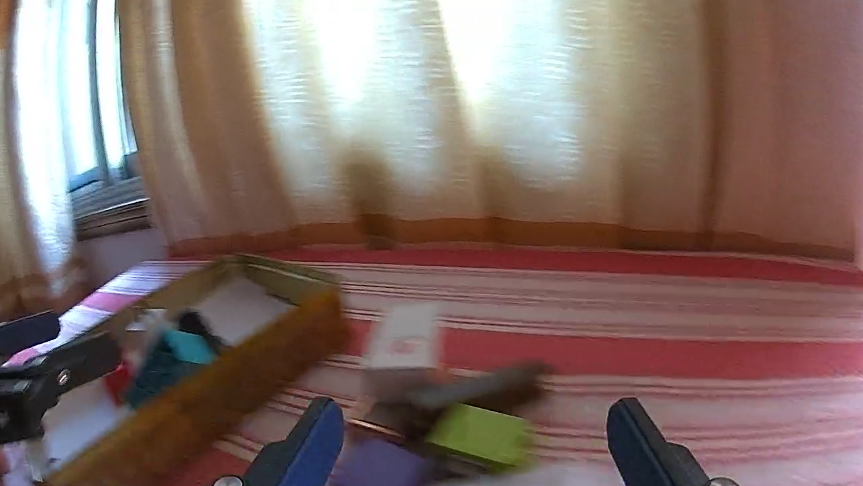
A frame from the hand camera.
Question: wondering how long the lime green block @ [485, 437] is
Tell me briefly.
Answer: 1.9in or so.

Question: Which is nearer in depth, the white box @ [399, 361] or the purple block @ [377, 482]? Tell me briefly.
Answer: That would be the purple block.

